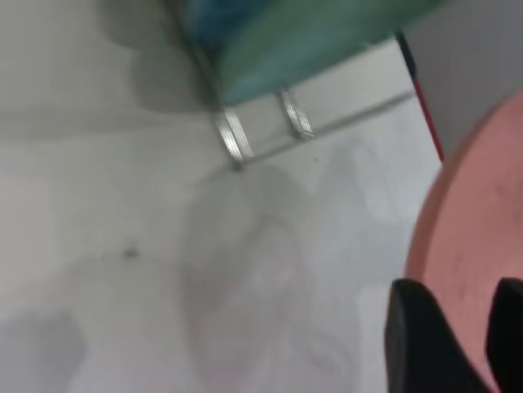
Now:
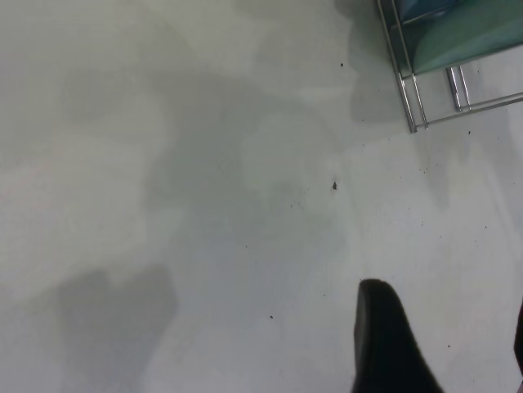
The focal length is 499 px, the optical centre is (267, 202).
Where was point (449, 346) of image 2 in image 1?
out of view
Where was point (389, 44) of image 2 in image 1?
[193, 74]
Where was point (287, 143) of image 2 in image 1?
[34, 212]
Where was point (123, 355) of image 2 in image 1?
out of view
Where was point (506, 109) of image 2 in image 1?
[357, 128]
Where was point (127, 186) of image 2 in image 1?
out of view
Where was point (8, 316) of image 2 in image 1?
out of view
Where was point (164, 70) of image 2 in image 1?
out of view
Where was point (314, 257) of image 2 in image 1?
[92, 352]
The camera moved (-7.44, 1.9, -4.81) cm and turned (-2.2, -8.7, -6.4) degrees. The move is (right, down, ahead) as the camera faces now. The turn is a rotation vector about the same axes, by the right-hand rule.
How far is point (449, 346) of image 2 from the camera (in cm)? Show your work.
Match in image 1: out of view, so can't triangulate
Depth ≈ 38.9 cm
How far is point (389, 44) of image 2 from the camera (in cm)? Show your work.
Match in image 1: (193, 74)
Lens distortion: small
Without the rotation = (193, 74) rotated by (2.2, 8.7, 6.4) degrees = (285, 51)
Shift in x = 285 - 389 = -104 px
Pixels from centre = 285 - 267 = 18 px
Depth = (focal length × move right - pixels from centre × move ahead) / shift = (499 × (-7.44) - 18 × (-4.81)) / (-104) = (-3712.56 - (-86.58)) / (-104) = -3625.98 / (-104) = 34.9 cm
